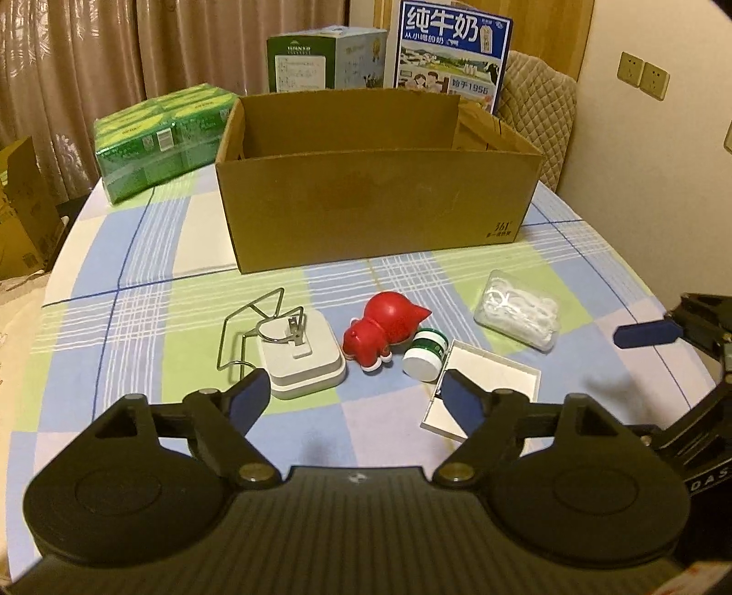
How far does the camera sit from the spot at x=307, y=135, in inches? 18 inches
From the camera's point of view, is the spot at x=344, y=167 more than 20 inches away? Nope
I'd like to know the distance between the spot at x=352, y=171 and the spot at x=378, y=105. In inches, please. 9 inches
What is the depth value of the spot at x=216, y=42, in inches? 42 inches
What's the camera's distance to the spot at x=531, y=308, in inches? 12 inches
